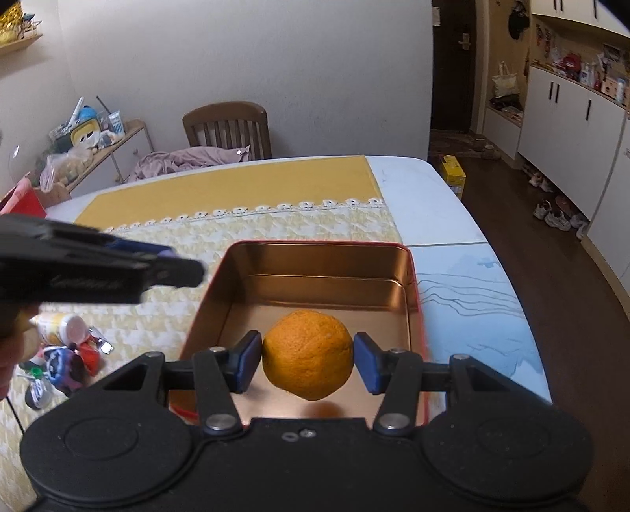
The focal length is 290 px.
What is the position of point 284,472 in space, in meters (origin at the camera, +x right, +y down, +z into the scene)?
(-0.004, 0.036, 0.043)

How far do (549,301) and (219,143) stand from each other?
1700mm

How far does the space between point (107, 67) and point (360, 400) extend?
1.506 m

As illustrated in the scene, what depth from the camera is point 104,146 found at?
908 millimetres

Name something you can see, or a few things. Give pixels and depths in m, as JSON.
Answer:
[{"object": "open red tin", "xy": [335, 258], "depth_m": 0.297}]

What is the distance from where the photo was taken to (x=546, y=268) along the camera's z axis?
1.199 metres

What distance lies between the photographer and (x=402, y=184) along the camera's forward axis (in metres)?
0.467

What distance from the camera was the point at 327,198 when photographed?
45.0 centimetres

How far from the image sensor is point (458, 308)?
0.942ft

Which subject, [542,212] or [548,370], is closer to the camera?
[548,370]

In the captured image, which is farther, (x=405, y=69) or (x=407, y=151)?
(x=407, y=151)

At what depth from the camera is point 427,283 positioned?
1.035ft

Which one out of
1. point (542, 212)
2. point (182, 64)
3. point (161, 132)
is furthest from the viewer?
point (542, 212)

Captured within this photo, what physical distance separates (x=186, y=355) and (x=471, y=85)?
3.199m

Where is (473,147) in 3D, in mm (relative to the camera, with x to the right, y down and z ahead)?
(1502, -1108, 2201)

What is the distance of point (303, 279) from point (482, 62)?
118.46 inches

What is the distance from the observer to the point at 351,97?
3.465 ft

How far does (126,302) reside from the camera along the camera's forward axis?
0.379ft
